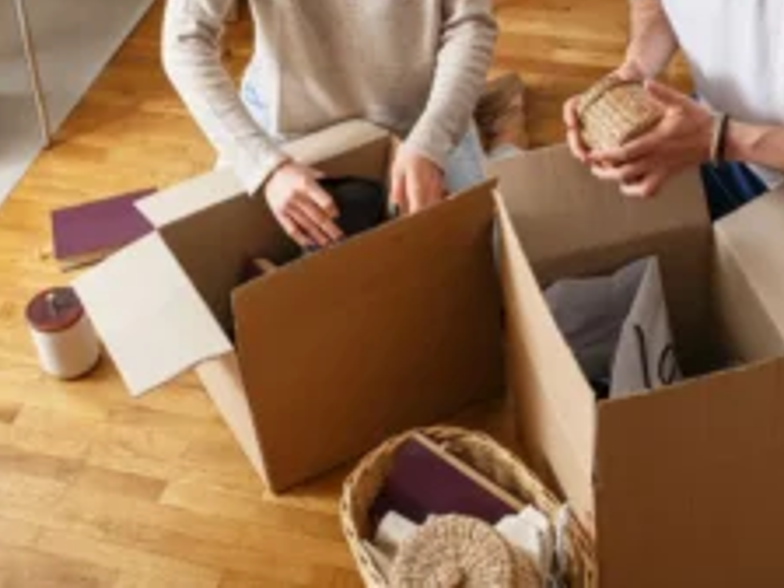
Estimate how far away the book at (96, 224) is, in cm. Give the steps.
Endpoints: (51, 247), (151, 224)
True span ~ 17.1 cm
Apparent span = sqrt((151 - 51)**2 + (247 - 224)**2) = 103 px
Focal length ~ 1500 px
Distance from the camera = focal length * true span / apparent span = 1500 * 17.1 / 103 = 249.0 cm
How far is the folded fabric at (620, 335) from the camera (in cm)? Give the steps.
Endpoints: (598, 275), (629, 395)
True span ~ 15.1 cm
Apparent span = sqrt((629 - 598)**2 + (395 - 275)**2) = 124 px
Distance from the camera = focal length * true span / apparent span = 1500 * 15.1 / 124 = 182.7 cm
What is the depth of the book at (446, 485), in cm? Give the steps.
Endpoints: (373, 498), (524, 504)
True span ~ 18.3 cm
Apparent span = sqrt((524 - 373)**2 + (504 - 498)**2) = 151 px
Distance from the camera = focal length * true span / apparent span = 1500 * 18.3 / 151 = 181.8 cm
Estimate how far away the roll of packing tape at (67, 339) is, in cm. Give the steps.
Endpoints: (46, 288), (78, 378)
True span ~ 14.0 cm
Apparent span = sqrt((78 - 46)**2 + (378 - 288)**2) = 96 px
Distance from the camera = focal length * true span / apparent span = 1500 * 14.0 / 96 = 218.8 cm
